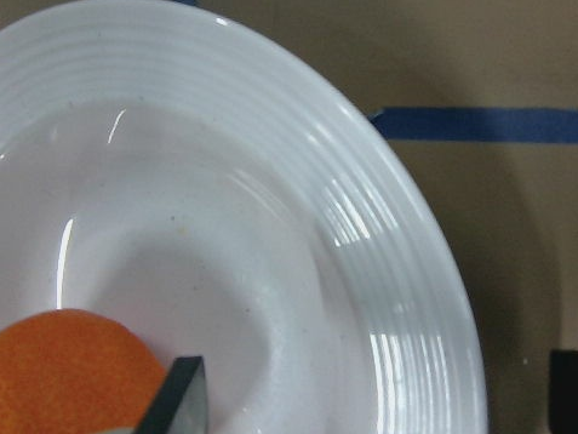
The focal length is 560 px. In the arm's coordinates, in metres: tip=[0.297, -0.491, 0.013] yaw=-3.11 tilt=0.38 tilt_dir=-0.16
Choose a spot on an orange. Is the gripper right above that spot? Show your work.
Orange: at (67, 375)
Spot straight below the gripper: (374, 369)
Offset right in the image ≈ -0.081 m
Offset up in the image ≈ 0.001 m
Image right, in the arm's axes = (cos(yaw), sin(yaw)) = (cos(-3.11), sin(-3.11)) = (-1.000, -0.032)
Image up, in the arm's axes = (-sin(yaw), cos(yaw)) = (0.032, -1.000)
Move = offset right × image right + offset up × image up = -0.081 × (-1.000, -0.032) + 0.001 × (0.032, -1.000) = (0.081, 0.002) m
Target = tip + move = (0.297, -0.491) + (0.081, 0.002) = (0.378, -0.489) m
Length of the move = √(0.081² + 0.002²) = 0.081 m
Lined up (within 0.02 m)? 0.081 ≥ 0.02, so no
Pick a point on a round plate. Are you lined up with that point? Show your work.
Round plate: at (153, 171)
Spot straight below the gripper: (374, 369)
Offset right in the image ≈ -0.074 m
Offset up in the image ≈ 0.056 m
Image right, in the arm's axes = (cos(yaw), sin(yaw)) = (cos(-3.11), sin(-3.11)) = (-1.000, -0.032)
Image up, in the arm's axes = (-sin(yaw), cos(yaw)) = (0.032, -1.000)
Move = offset right × image right + offset up × image up = -0.074 × (-1.000, -0.032) + 0.056 × (0.032, -1.000) = (0.076, -0.054) m
Target = tip + move = (0.297, -0.491) + (0.076, -0.054) = (0.373, -0.545) m
Length of the move = √(0.076² + (-0.054)²) = 0.093 m
Lined up (within 0.02 m)? 0.093 ≥ 0.02, so no
